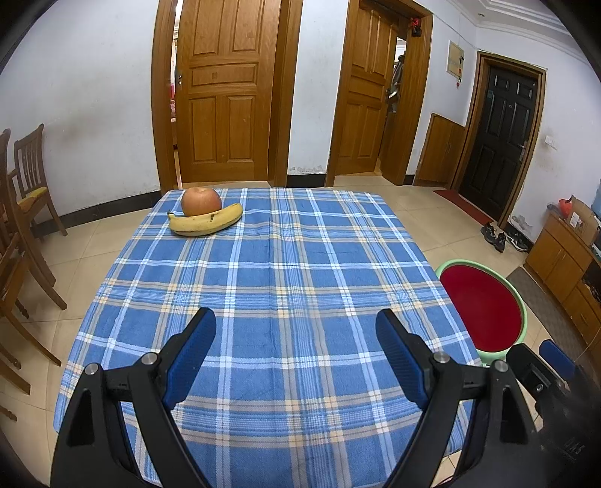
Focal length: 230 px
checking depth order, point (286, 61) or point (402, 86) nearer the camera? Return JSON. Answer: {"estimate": "point (286, 61)"}
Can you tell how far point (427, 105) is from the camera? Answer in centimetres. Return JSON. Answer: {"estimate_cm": 175}
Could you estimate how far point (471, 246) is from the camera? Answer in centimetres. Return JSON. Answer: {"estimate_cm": 149}
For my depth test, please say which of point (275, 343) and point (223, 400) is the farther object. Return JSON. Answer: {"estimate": "point (275, 343)"}
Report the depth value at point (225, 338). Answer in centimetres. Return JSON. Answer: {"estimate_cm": 24}
